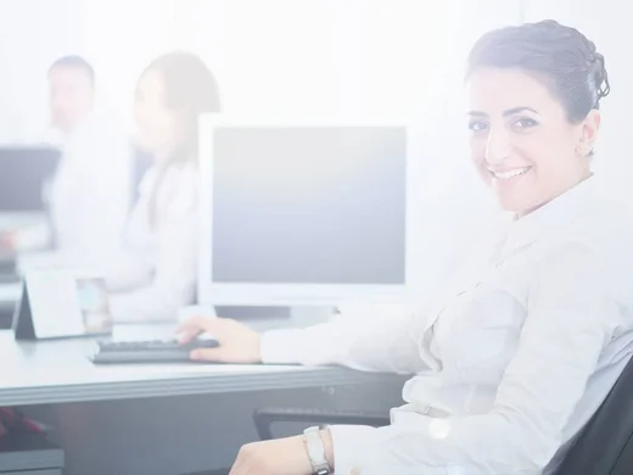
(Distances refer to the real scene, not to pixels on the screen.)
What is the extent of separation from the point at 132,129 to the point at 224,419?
2.44 ft

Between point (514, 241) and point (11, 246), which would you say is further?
point (11, 246)

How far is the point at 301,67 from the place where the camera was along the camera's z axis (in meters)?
2.34

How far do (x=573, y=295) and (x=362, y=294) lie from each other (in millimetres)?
765

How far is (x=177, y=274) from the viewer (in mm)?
2297

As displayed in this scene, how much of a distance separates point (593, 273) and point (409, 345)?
1.61 feet

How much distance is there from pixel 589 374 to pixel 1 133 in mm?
1453

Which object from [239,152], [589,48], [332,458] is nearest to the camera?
[332,458]

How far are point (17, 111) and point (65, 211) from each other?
0.26 m

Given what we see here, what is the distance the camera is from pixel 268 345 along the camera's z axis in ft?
6.05

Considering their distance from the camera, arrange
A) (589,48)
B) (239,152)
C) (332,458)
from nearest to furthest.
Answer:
(332,458)
(589,48)
(239,152)

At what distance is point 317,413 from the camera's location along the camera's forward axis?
178 centimetres

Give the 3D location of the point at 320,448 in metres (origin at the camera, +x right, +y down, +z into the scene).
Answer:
(0.01, 0.32, 1.47)

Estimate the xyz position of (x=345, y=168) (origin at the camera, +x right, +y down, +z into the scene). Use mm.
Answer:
(63, -151, 2106)

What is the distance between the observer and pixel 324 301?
83.1 inches

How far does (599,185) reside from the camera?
242 centimetres

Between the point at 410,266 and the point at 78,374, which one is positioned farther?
the point at 410,266

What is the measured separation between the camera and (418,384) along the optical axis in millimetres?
1716

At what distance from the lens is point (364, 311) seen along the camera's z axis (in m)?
2.02

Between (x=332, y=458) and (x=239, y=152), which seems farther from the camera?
(x=239, y=152)

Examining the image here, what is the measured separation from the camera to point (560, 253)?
1.46m

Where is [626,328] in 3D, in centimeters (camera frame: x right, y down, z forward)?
(46, 13, 142)

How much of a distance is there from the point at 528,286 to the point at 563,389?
19 centimetres
